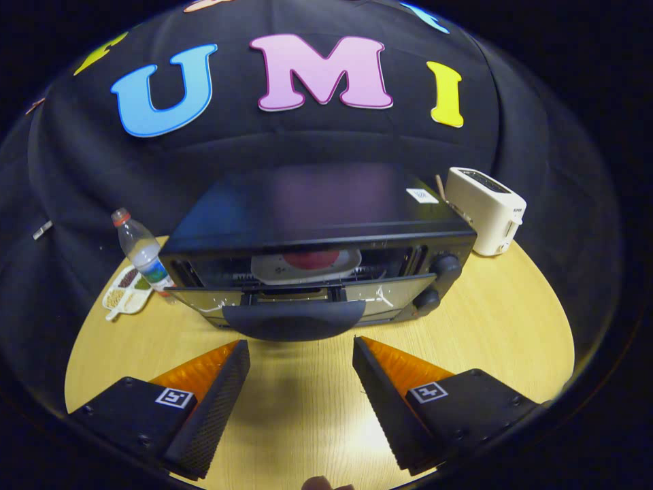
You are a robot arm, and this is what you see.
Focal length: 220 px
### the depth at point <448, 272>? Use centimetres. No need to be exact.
20 cm

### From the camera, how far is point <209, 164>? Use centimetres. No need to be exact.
53 cm

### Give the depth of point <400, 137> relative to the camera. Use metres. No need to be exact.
0.58 m

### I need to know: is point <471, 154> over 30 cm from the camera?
Yes

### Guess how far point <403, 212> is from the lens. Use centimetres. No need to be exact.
21 cm

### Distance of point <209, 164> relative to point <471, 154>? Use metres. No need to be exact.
0.91 m

